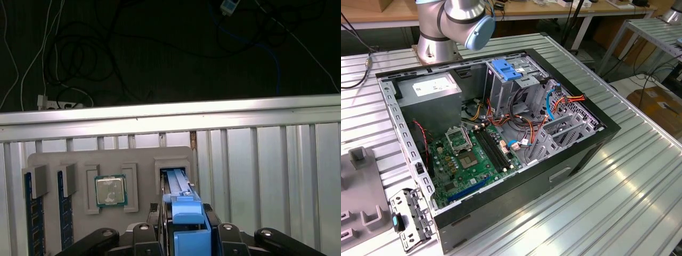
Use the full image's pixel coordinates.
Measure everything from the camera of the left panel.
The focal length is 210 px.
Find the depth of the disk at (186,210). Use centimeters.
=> 11.7 centimetres
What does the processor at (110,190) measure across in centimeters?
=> 3.6 centimetres
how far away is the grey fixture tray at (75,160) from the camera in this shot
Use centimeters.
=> 26.0 centimetres
